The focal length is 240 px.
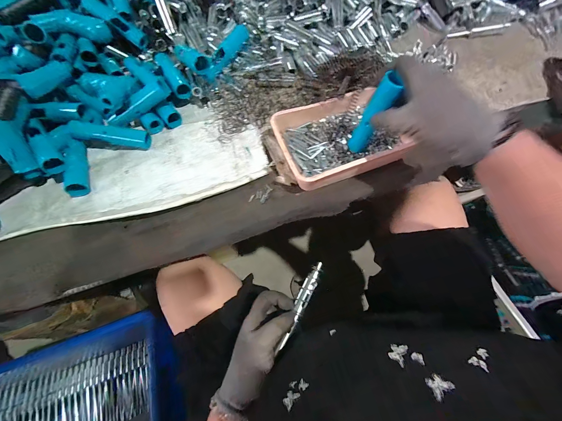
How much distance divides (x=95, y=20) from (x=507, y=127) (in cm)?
68.8

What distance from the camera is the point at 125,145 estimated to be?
0.42 metres

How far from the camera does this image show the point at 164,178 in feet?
1.28

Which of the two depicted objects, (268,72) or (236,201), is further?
(268,72)

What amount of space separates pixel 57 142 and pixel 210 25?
0.37 metres

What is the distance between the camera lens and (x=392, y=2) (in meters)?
0.57

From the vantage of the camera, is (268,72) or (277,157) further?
(268,72)

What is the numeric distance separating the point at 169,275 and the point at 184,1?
1.781 ft

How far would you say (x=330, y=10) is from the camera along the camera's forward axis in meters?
0.56

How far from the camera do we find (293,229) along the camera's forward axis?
930mm

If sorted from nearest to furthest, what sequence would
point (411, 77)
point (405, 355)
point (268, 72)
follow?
point (405, 355) → point (411, 77) → point (268, 72)

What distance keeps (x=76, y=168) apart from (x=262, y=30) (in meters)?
0.42

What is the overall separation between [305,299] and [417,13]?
0.70 meters

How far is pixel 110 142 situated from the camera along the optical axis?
411 mm

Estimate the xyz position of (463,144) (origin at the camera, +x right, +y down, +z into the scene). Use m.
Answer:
(0.189, -0.068, 0.251)

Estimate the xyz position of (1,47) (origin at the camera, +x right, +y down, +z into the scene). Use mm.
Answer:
(-483, -282, 418)

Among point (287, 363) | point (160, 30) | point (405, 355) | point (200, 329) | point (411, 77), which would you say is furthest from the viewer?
point (160, 30)

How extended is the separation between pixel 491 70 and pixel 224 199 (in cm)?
57.8

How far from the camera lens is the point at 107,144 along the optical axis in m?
0.42

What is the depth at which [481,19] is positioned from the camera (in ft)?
1.77

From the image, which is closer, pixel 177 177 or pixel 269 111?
pixel 177 177

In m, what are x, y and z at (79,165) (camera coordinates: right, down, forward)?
(-0.328, -0.074, 0.394)

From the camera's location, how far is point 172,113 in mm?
430
